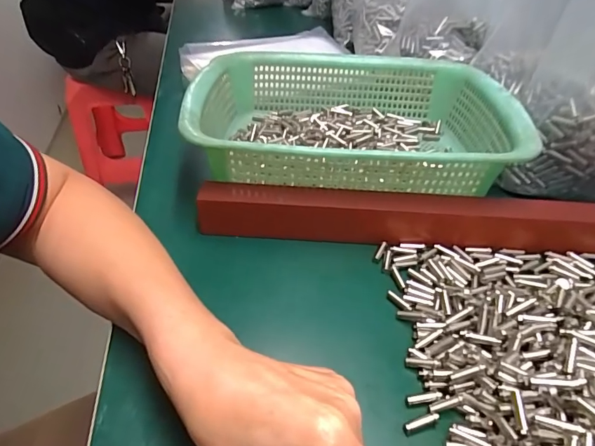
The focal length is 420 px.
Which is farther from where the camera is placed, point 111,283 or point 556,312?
point 556,312

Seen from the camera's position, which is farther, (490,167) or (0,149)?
(490,167)

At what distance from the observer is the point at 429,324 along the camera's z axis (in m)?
0.282

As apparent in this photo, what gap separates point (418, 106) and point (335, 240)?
0.237m

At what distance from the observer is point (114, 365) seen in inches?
9.89

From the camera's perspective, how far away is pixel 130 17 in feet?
3.541

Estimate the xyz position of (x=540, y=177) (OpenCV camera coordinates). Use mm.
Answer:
(224, -42, 386)

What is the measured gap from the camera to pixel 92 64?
1.147 meters

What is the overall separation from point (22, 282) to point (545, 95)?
0.749m

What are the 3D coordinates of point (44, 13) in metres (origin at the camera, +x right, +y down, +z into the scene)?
(-0.659, -0.545, 1.073)

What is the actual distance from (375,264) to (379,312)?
0.047 meters

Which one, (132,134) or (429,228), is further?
(132,134)

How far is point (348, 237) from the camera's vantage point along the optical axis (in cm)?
35.1

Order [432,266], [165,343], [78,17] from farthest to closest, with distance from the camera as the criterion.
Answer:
[78,17] → [432,266] → [165,343]

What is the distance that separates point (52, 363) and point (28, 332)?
0.062 meters

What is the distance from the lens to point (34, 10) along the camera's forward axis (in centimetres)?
107.1

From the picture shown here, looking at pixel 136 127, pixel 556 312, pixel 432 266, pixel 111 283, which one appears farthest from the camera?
pixel 136 127

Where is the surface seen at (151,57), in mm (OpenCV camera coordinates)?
(-400, -454, 1137)

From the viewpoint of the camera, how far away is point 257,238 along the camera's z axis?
1.147 ft

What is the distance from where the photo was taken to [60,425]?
434 mm

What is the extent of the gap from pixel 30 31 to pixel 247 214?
1148 millimetres

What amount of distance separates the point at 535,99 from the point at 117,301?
0.378 m

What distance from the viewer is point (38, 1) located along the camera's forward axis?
105.9 centimetres
